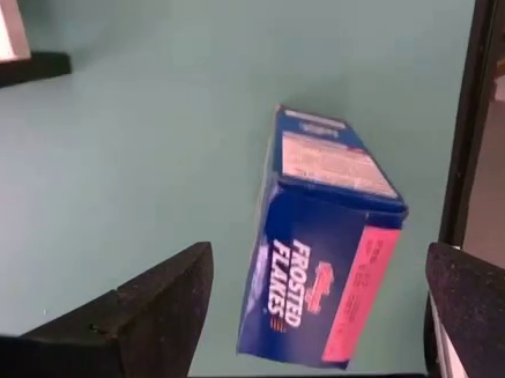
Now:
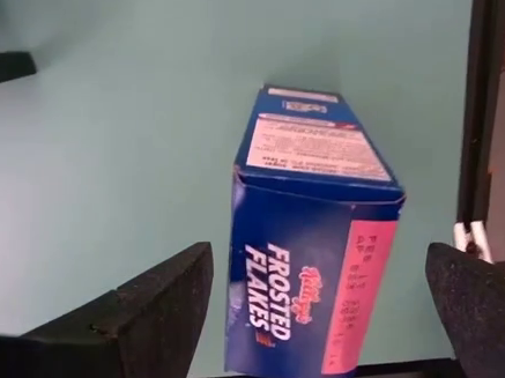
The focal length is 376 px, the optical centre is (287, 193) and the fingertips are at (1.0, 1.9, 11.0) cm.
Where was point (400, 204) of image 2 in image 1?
[404, 216]
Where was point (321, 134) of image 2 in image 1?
[338, 154]
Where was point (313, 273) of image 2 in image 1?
[327, 268]
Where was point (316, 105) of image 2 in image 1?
[328, 129]
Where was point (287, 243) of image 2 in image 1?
[309, 241]
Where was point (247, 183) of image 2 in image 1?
[283, 187]
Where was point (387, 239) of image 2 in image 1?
[391, 245]
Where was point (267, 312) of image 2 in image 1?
[284, 300]
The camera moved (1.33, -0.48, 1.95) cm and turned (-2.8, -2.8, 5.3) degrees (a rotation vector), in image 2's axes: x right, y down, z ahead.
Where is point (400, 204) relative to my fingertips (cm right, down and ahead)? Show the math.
In image 1: (404, 216)
Lens distortion: small
With the camera's turn undone = (404, 216) rotated by (2.8, 2.8, -5.3) degrees = (425, 186)
Parallax in x = 425 - 400 = 25 px
Pixels from centre = 425 - 287 = 138 px
Depth = (focal length · move right - pixels from centre · move ahead) / parallax = (376 · 1.33 - 138 · 1.95) / 25 = (500.08 - 269.1) / 25 = 230.98 / 25 = 9.2 cm
Right of the camera = (x - centre x) · depth / focal length = (400 - 287) · 9.2 / 376 = 2.8 cm
Down from the camera = (y - centre y) · depth / focal length = (204 - 193) · 9.2 / 376 = 0.3 cm
Offset = (right, down, depth) - fingertips = (2.8, 0.3, 9.2) - (1.0, 1.9, 11.0) = (1.8, -1.6, -1.8) cm
Between the fingers? no
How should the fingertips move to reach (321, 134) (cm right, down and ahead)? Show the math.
In image 1: (338, 154)
Lens distortion: small
With the camera's turn undone = (338, 154) rotated by (2.8, 2.8, -5.3) degrees = (352, 129)
Parallax in x = 352 - 321 = 31 px
Pixels from centre = 352 - 287 = 65 px
Depth = (focal length · move right - pixels from centre · move ahead) / parallax = (376 · 1.33 - 65 · 1.95) / 31 = (500.08 - 126.75) / 31 = 373.33 / 31 = 12.0 cm
Right of the camera = (x - centre x) · depth / focal length = (321 - 287) · 12.0 / 376 = 1.1 cm
Down from the camera = (y - centre y) · depth / focal length = (134 - 193) · 12.0 / 376 = -1.9 cm
Offset = (right, down, depth) - fingertips = (1.1, -1.9, 12.0) - (1.0, 1.9, 11.0) = (0.1, -3.8, 1.0) cm
Between the fingers? no
